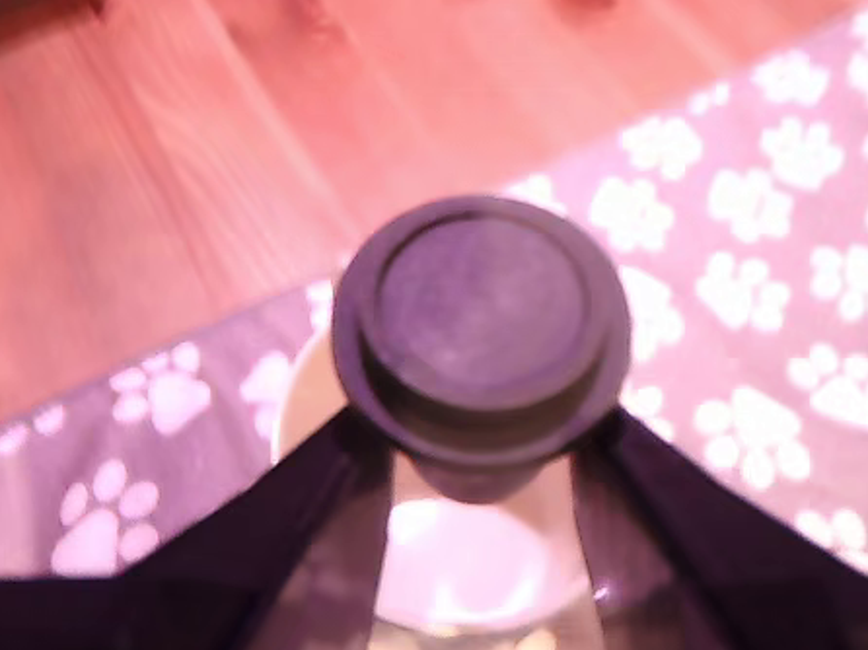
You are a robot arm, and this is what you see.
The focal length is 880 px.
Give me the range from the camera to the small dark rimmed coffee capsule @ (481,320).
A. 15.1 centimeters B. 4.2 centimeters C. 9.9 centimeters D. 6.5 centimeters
C
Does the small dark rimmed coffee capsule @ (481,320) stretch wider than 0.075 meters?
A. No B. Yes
A
